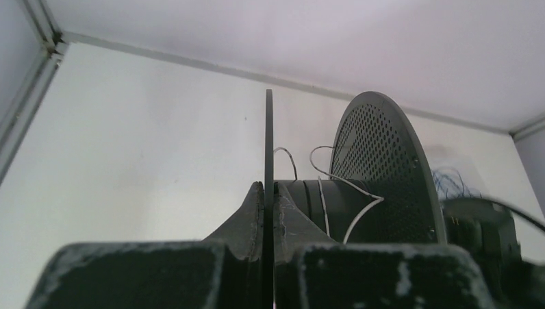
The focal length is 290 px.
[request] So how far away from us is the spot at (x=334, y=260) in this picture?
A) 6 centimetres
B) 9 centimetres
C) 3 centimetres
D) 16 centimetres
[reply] C
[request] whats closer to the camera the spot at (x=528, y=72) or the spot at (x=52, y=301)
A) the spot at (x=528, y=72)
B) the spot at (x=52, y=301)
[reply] B
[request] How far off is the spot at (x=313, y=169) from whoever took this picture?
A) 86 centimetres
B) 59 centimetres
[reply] B
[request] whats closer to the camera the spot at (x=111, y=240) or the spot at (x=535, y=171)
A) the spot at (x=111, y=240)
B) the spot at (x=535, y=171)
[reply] A
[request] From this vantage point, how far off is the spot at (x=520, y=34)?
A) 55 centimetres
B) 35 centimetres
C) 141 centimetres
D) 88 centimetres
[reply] A
